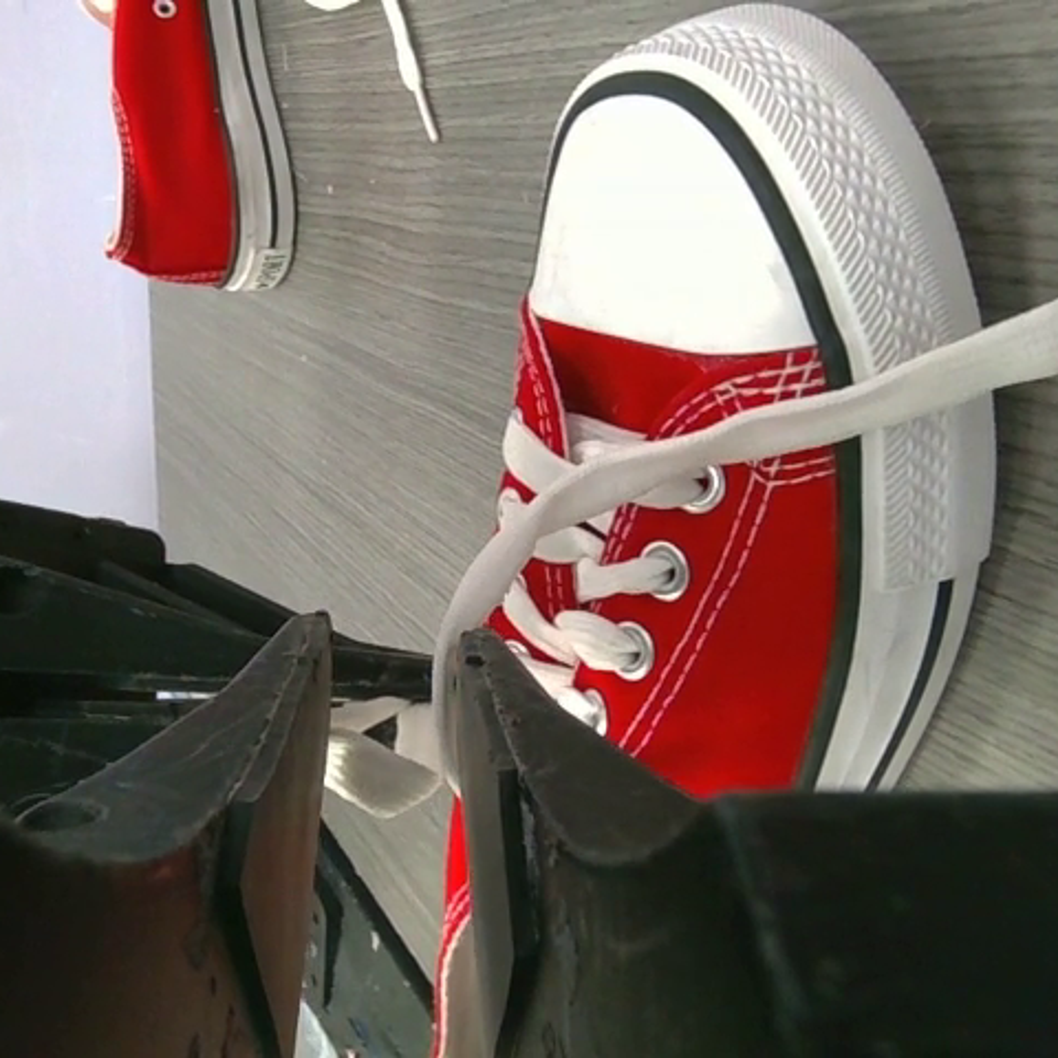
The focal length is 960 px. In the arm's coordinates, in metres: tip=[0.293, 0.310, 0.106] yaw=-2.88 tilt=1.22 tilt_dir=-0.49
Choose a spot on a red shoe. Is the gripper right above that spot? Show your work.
Red shoe: at (737, 618)
Spot straight below the gripper: (605, 608)
Offset right in the picture ≈ 0.022 m
Offset up in the picture ≈ 0.002 m
Picture right, in the arm's axes = (cos(yaw), sin(yaw)) = (cos(-2.88), sin(-2.88)) = (-0.966, -0.259)
Picture up, in the arm's axes = (-sin(yaw), cos(yaw)) = (0.259, -0.966)
Move = offset right * picture right + offset up * picture up = 0.022 * (-0.966, -0.259) + 0.002 * (0.259, -0.966) = (-0.021, -0.008) m
Goal = tip + move = (0.293, 0.310) + (-0.021, -0.008) = (0.272, 0.302) m
Distance to move = sqrt((-0.021)^2 + (-0.008)^2) = 0.022 m
Lined up (within 0.02 m)? 0.022 >= 0.02, so no
